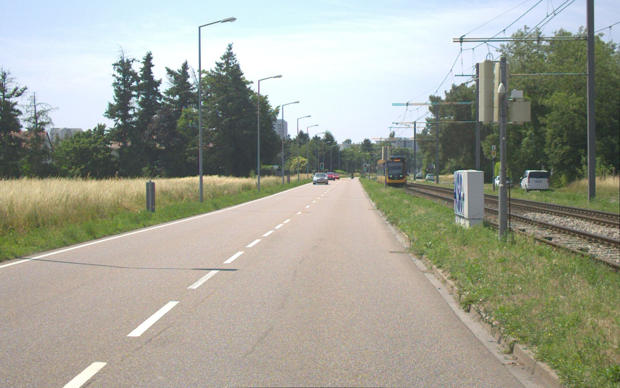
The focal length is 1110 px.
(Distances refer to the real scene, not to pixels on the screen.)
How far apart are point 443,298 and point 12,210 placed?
44.4 feet

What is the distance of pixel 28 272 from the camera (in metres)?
17.1

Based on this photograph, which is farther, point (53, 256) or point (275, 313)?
point (53, 256)

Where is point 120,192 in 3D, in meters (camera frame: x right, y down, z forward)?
(-6.38, 0.10, 37.73)

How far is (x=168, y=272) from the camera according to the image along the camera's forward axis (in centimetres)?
1748

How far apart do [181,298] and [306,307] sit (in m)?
1.80

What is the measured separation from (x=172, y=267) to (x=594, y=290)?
27.2 ft

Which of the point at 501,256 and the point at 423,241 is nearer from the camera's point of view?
the point at 501,256

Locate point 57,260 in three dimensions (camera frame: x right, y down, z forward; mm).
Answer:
(-4434, 1240, 19608)

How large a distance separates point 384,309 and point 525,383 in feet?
15.4

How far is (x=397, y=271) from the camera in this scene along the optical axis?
1821 cm

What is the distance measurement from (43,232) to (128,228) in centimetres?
440

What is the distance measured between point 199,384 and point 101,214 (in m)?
24.9

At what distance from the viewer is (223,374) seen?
860 cm

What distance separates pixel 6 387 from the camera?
7.98 m

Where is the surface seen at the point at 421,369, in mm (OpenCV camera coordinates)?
(910, 1426, 8878)

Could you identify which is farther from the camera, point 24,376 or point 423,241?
point 423,241

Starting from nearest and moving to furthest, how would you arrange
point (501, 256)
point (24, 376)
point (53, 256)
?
1. point (24, 376)
2. point (501, 256)
3. point (53, 256)

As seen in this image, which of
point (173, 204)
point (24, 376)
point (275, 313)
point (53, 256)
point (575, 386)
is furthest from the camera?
point (173, 204)

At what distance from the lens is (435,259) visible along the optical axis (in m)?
19.6

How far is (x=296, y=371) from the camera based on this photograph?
8.76 m

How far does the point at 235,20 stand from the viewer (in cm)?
5070

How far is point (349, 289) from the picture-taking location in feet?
49.6
